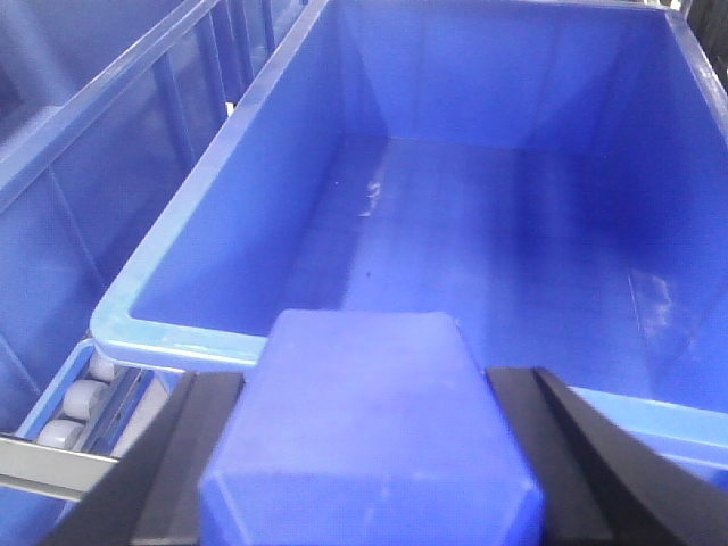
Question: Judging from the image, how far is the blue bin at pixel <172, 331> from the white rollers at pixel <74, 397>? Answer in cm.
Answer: 22.7cm

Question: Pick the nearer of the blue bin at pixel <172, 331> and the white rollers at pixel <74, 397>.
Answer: the blue bin

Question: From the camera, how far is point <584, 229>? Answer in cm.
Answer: 56.2cm

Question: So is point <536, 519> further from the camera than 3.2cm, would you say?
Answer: yes

